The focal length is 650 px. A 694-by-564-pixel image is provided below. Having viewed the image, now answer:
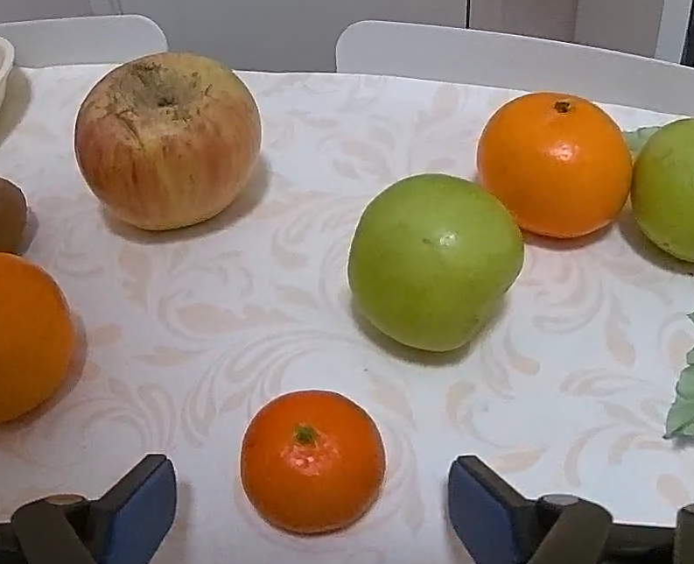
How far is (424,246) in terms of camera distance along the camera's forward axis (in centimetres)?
18.0

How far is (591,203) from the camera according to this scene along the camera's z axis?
22.2cm

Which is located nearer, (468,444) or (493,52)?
(468,444)

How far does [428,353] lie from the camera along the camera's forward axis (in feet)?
0.677

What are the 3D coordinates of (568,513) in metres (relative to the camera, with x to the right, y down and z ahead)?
(0.035, 0.035, 0.093)

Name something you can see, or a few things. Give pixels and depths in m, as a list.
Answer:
- small mandarin (312, 463): 0.140 m

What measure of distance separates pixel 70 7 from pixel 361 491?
1.403m

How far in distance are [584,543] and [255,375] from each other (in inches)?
5.35

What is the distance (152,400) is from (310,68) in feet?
3.971

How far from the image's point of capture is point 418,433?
18.5cm

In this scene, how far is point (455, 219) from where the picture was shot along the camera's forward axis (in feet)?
0.596

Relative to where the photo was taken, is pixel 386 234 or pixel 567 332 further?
pixel 567 332

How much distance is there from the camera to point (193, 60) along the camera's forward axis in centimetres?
24.1

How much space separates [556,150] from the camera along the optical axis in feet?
0.724

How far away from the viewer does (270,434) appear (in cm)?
14.3

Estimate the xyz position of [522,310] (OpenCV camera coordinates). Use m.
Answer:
(0.060, 0.009, 0.219)

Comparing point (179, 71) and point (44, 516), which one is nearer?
point (44, 516)

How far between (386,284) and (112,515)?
10.7cm
